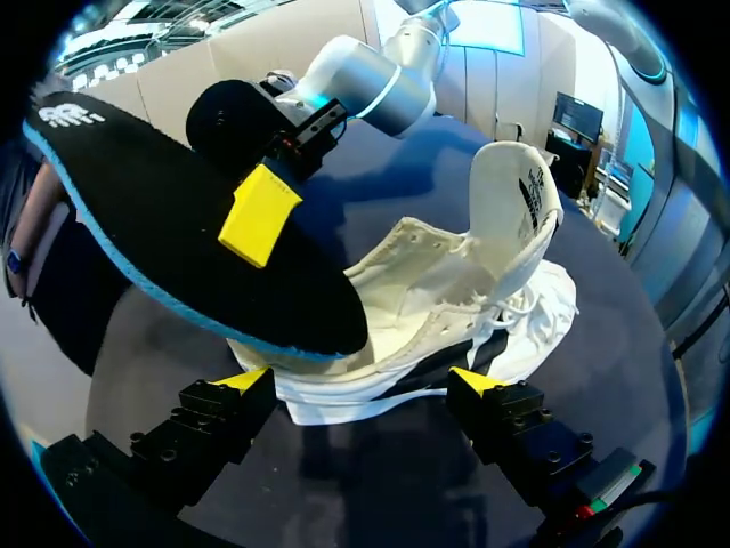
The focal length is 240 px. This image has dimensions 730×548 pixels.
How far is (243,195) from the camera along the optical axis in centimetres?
8.4

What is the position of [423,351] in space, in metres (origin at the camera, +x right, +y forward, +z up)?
(0.029, 0.109, -0.034)

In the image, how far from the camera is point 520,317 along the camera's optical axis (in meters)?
0.135

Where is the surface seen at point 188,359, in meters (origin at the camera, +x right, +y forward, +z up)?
(-0.206, 0.220, -0.093)

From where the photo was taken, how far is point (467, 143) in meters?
0.532

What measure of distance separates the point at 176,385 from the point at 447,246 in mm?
309

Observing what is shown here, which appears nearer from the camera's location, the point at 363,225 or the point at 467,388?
the point at 467,388

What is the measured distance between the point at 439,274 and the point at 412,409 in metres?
0.111

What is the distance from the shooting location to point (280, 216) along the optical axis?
0.094 meters

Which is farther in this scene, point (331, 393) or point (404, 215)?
point (404, 215)

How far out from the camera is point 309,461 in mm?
150

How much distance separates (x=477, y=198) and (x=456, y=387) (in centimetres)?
9.6

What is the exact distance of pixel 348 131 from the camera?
680mm

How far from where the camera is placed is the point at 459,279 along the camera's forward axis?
154 mm

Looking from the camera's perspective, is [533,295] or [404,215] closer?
[533,295]

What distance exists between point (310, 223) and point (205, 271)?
30.4 cm

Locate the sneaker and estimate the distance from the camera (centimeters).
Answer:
[456,287], 15.7 centimeters

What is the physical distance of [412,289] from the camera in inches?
6.61
